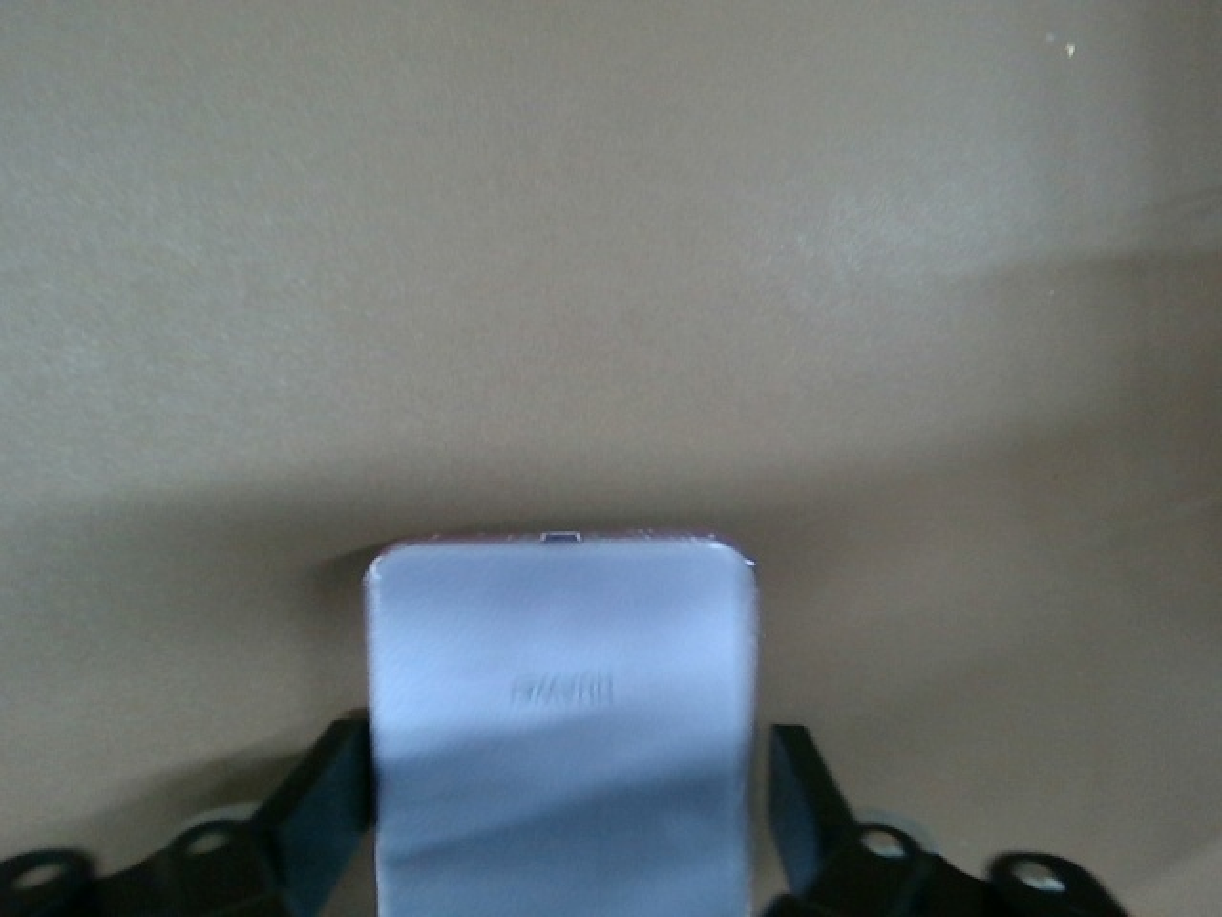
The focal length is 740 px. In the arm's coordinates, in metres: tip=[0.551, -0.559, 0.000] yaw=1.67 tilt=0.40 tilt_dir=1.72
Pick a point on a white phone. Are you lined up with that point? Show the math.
White phone: at (562, 679)
Where the gripper would land: (570, 746)
Gap right in the picture ≈ -0.010 m
Gap up in the picture ≈ 0.026 m
Picture right, in the arm's axes = (cos(yaw), sin(yaw)) = (cos(1.67), sin(1.67)) = (-0.099, 0.995)
Picture up, in the arm's axes = (-sin(yaw), cos(yaw)) = (-0.995, -0.099)
Move = gap right × picture right + gap up × picture up = -0.010 × (-0.099, 0.995) + 0.026 × (-0.995, -0.099) = (-0.025, -0.013) m
Goal = tip + move = (0.551, -0.559) + (-0.025, -0.013) = (0.526, -0.572) m
Length of the move = √((-0.025)² + (-0.013)²) = 0.028 m
Lined up (within 0.02 m)? 0.028 ≥ 0.02, so no
